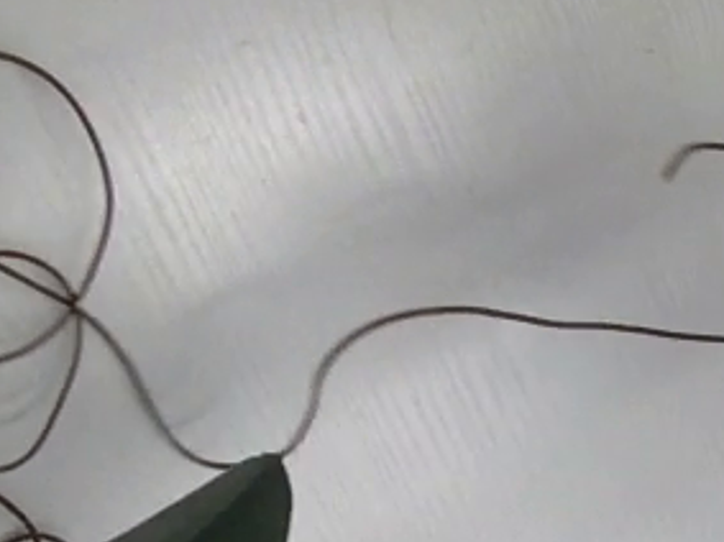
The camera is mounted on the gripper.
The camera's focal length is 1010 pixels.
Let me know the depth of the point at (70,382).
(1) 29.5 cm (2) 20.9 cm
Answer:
1
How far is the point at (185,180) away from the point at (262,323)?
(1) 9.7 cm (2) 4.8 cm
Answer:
2
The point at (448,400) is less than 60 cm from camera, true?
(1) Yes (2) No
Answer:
1
